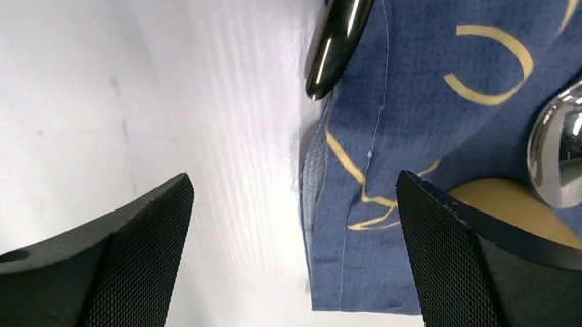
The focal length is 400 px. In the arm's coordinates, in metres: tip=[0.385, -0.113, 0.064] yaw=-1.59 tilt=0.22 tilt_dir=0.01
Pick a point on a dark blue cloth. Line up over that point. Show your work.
Dark blue cloth: at (439, 101)
Spot straight below the gripper: (294, 99)
Offset right in the image ≈ 0.060 m
Offset up in the image ≈ 0.015 m
Image right, in the arm's axes = (cos(yaw), sin(yaw)) = (cos(-1.59), sin(-1.59)) = (-0.019, -1.000)
Image up, in the arm's axes = (-sin(yaw), cos(yaw)) = (1.000, -0.019)
Move = offset right * image right + offset up * image up = 0.060 * (-0.019, -1.000) + 0.015 * (1.000, -0.019) = (0.014, -0.060) m
New position = tip + move = (0.385, -0.113) + (0.014, -0.060) = (0.399, -0.173) m
Length of the move = sqrt(0.014^2 + (-0.060)^2) = 0.062 m
Lined up already (within 0.02 m)? 0.062 >= 0.02, so no
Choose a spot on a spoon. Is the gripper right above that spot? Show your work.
Spoon: at (571, 147)
Spot straight below the gripper: (294, 99)
Offset right in the image ≈ 0.132 m
Offset up in the image ≈ -0.018 m
Image right, in the arm's axes = (cos(yaw), sin(yaw)) = (cos(-1.59), sin(-1.59)) = (-0.019, -1.000)
Image up, in the arm's axes = (-sin(yaw), cos(yaw)) = (1.000, -0.019)
Move = offset right * image right + offset up * image up = 0.132 * (-0.019, -1.000) + (-0.018) * (1.000, -0.019) = (-0.021, -0.132) m
New position = tip + move = (0.385, -0.113) + (-0.021, -0.132) = (0.364, -0.245) m
Length of the move = sqrt((-0.021)^2 + (-0.132)^2) = 0.134 m
Lined up (within 0.02 m)? 0.134 >= 0.02, so no
